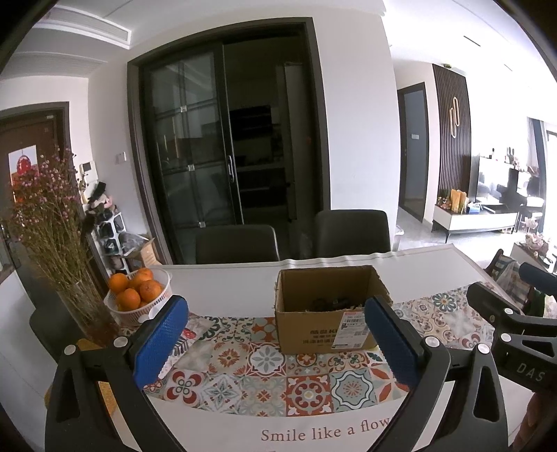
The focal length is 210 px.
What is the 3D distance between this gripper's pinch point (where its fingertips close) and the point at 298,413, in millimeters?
365

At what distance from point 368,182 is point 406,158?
2.566 metres

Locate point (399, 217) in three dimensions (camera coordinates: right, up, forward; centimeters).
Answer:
(196.0, 30.3, 300.2)

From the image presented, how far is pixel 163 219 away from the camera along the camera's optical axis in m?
1.799

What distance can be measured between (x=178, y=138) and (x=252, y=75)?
1011 millimetres

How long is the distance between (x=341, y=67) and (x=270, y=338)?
1.684 metres

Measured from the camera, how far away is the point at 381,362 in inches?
15.25

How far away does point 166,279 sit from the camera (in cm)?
66.1

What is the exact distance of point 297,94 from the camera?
1.442 m

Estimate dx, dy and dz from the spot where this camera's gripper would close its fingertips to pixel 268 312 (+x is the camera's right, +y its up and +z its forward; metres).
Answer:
(-0.022, -0.185, 0.466)

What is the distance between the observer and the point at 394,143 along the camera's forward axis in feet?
4.473

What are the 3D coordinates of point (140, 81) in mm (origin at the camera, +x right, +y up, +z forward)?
(-1186, 1360, 1210)

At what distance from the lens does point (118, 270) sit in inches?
64.71

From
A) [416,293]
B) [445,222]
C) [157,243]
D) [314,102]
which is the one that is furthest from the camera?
[445,222]

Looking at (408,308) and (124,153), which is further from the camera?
(124,153)

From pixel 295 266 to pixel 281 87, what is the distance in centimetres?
146.0

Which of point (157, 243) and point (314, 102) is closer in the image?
point (314, 102)

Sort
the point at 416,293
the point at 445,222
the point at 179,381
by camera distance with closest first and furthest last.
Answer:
1. the point at 179,381
2. the point at 416,293
3. the point at 445,222

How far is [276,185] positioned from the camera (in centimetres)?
262.8

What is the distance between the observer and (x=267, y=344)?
0.487m

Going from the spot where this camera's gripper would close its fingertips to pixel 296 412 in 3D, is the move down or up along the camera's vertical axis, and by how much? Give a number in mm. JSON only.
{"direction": "down", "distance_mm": 313}

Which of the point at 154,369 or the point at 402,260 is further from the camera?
the point at 402,260

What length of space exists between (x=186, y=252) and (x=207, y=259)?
1.216 m

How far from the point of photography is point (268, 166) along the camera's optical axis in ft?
8.233

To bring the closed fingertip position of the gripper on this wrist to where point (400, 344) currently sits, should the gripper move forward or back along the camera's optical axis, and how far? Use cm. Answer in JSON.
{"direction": "back", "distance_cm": 5.9}

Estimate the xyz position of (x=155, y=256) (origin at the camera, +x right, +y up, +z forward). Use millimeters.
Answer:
(-1164, -192, 1823)

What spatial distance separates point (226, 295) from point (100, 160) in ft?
6.323
